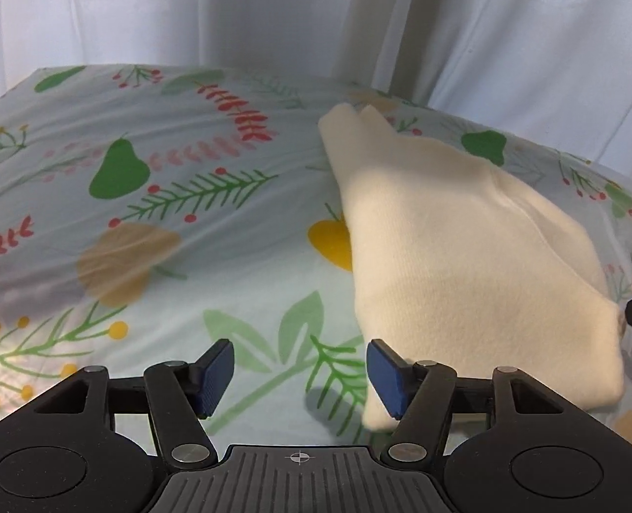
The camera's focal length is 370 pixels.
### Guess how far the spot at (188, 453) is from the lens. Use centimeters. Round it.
Around 6 centimeters

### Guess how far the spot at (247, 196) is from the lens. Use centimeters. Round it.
Around 30 centimeters

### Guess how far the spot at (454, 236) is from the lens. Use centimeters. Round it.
Around 23 centimeters

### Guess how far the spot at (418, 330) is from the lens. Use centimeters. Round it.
Around 19 centimeters

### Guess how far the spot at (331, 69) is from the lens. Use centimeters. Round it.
Around 45 centimeters

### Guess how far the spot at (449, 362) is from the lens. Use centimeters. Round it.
Around 18 centimeters

